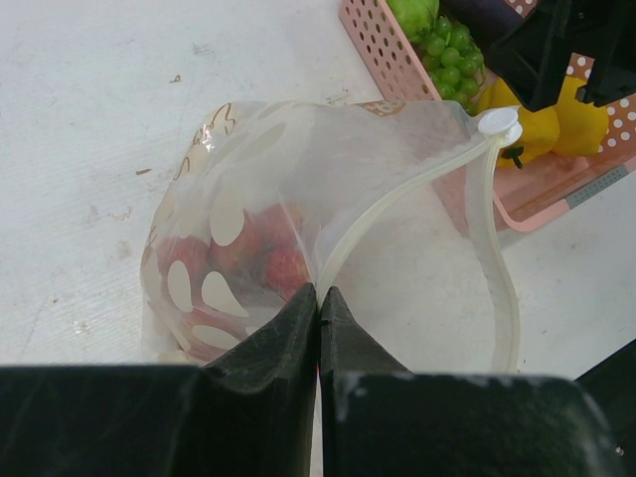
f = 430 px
What's the depth to pixel x=130, y=228? I need it in centimeters.
Answer: 36.2 cm
What's the z-distance of pixel x=557, y=32 from the camera? I need it in centimeters.
Answer: 25.3 cm
Pixel x=60, y=350 vs pixel x=423, y=56: is the first one farther from the camera? (Y/N)
Answer: N
Does pixel x=610, y=392 fall at a range of less than 30 cm from the camera? (Y/N)
Answer: N
